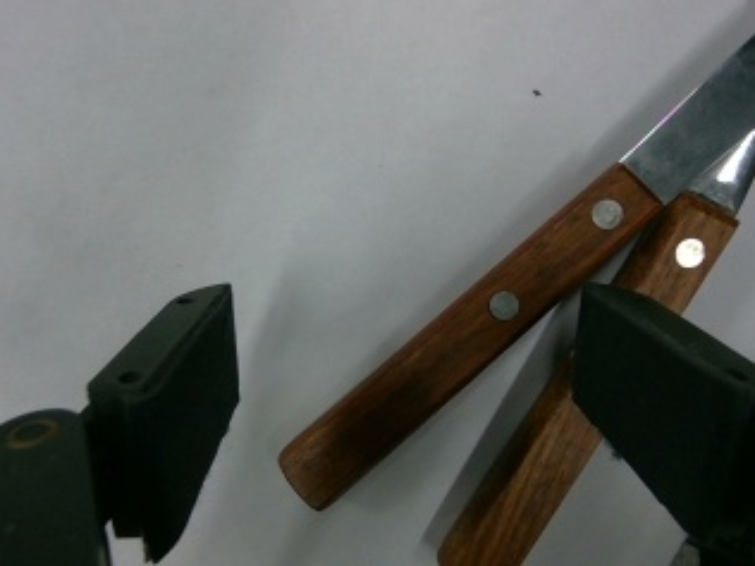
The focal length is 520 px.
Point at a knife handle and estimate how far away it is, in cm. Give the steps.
Position in the image: (402, 392)
Edges: (294, 486), (642, 187)
Span in the image = √((642 − 294)² + (486 − 187)²) = 459 px
Physical span ≈ 10.2 cm
Depth = focal length × physical span ÷ span in the image = 520 × 10.2 ÷ 459 = 11.6 cm
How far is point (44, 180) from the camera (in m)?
0.12
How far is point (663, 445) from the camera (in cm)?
7.4
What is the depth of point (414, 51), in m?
0.11
